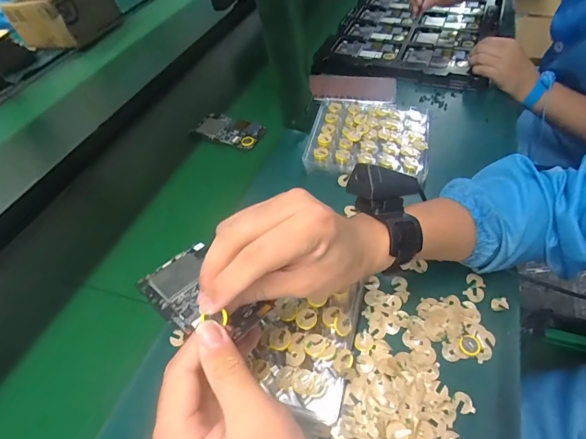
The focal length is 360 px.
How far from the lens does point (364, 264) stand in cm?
28.9

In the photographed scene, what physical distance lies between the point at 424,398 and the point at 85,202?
102.0 centimetres

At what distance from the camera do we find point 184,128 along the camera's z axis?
1.016 metres

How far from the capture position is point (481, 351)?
33.4 cm

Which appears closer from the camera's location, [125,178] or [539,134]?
[539,134]

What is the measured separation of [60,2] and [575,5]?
1027mm

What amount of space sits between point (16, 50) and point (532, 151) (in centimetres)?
110.0

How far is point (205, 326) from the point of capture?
9.25 inches

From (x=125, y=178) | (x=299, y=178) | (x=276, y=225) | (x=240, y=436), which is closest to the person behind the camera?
(x=240, y=436)

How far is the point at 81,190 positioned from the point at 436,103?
0.930 metres

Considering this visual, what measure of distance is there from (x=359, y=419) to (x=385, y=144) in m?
0.348

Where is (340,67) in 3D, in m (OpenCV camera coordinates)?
(0.091, -0.282, 0.658)

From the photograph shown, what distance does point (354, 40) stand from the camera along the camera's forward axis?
2.380 feet

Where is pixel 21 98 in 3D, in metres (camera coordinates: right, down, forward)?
(-0.635, -0.288, 0.926)

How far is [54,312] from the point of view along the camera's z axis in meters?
1.008

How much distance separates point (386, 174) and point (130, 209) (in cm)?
95.6

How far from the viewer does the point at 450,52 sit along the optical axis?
66.3 cm

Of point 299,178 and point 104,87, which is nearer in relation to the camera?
point 299,178

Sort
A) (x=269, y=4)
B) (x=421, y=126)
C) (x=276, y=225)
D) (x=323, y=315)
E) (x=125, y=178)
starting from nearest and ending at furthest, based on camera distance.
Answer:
1. (x=276, y=225)
2. (x=323, y=315)
3. (x=269, y=4)
4. (x=421, y=126)
5. (x=125, y=178)

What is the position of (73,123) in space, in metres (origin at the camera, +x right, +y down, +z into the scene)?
(-0.545, -0.242, 0.968)

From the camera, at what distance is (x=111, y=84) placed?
3.124ft

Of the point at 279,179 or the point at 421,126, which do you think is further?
the point at 279,179

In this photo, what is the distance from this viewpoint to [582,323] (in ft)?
1.485
